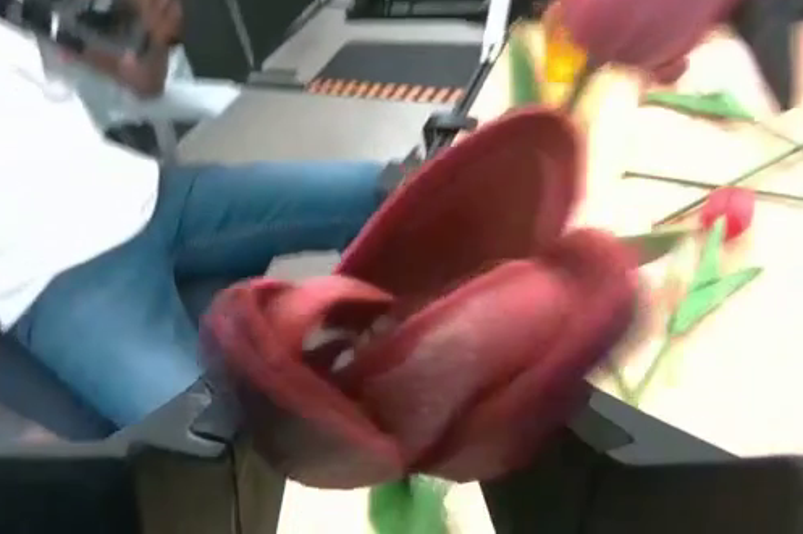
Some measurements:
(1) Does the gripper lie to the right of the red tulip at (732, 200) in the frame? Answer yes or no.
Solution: No
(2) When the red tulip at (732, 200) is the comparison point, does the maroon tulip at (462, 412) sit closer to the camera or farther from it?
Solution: closer
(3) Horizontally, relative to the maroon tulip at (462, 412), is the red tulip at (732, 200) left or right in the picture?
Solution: right
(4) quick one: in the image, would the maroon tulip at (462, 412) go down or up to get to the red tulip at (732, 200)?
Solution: up
